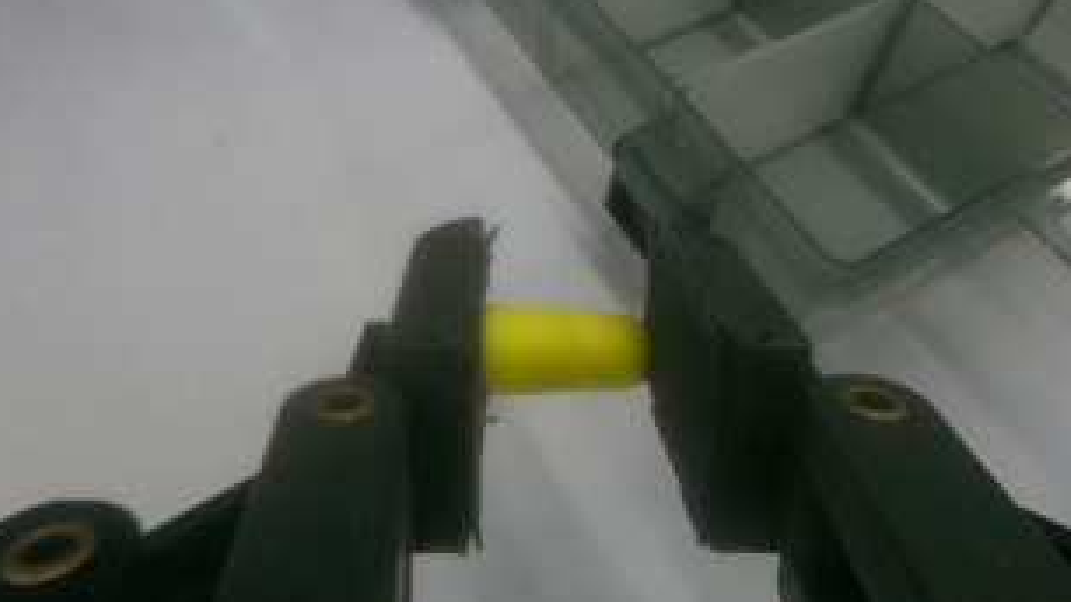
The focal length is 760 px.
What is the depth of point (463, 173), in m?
0.192
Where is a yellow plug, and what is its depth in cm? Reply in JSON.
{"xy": [565, 348], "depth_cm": 9.5}
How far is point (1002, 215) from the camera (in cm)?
13.6
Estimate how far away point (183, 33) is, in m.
0.223
